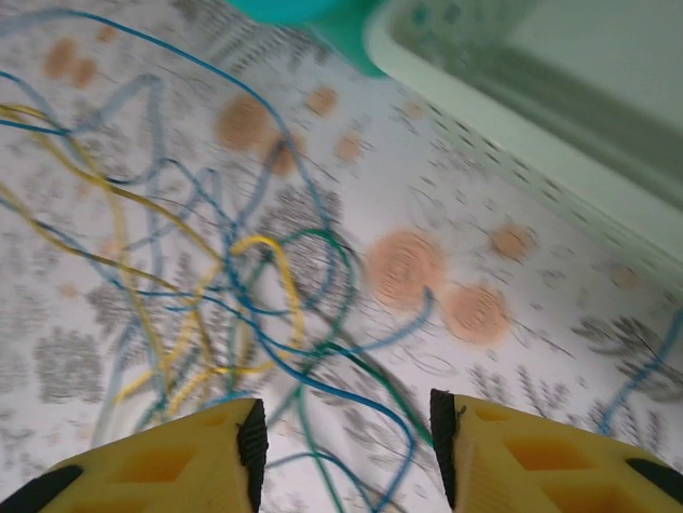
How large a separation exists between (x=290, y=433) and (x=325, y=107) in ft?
0.609

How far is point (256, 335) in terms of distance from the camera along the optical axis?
0.239 m

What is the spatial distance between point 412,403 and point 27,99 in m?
0.408

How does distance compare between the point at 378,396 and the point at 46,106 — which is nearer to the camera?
the point at 378,396

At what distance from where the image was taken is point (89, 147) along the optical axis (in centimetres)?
32.4

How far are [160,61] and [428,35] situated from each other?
0.758ft

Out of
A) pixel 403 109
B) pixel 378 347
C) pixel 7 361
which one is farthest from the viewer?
pixel 7 361

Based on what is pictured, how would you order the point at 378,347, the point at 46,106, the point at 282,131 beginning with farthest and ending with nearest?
the point at 46,106, the point at 282,131, the point at 378,347

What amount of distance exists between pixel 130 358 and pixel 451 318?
0.202 meters

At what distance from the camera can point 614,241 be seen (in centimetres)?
16.6

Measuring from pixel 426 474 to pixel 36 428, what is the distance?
0.264 metres

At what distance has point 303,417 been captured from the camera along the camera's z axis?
21.9 centimetres

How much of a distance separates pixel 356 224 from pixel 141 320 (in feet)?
0.506

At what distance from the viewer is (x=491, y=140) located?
131mm

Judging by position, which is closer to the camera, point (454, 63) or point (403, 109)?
point (454, 63)

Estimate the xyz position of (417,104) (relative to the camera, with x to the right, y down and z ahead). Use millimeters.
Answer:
(42, -84, 232)

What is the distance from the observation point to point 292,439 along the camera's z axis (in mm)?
219

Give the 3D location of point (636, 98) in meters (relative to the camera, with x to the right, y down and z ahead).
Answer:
(0.136, -0.073, 0.191)

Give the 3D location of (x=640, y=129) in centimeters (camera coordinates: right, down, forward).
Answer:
(13.5, -5.8, 18.7)

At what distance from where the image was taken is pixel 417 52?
0.556 feet

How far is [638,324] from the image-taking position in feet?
0.573

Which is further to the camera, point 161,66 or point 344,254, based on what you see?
point 161,66

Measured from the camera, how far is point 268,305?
0.240 metres
